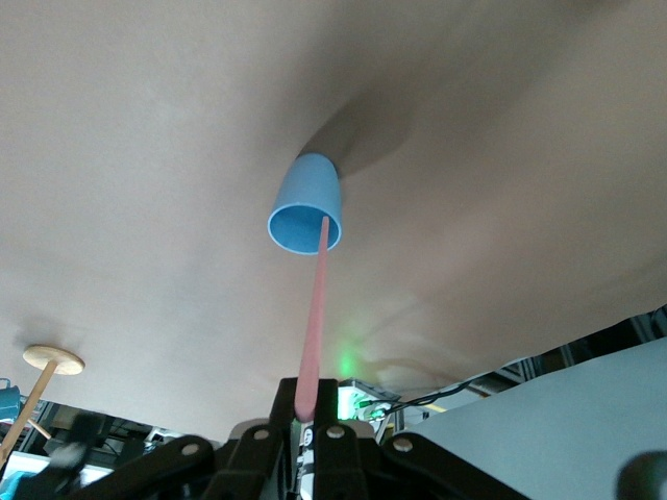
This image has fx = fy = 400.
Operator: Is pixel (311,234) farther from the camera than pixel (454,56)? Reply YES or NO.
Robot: YES
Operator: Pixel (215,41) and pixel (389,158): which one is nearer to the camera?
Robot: pixel (215,41)
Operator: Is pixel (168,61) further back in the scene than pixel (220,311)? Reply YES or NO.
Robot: NO
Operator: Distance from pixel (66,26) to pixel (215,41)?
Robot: about 5.5 in
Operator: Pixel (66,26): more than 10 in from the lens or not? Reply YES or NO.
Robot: YES
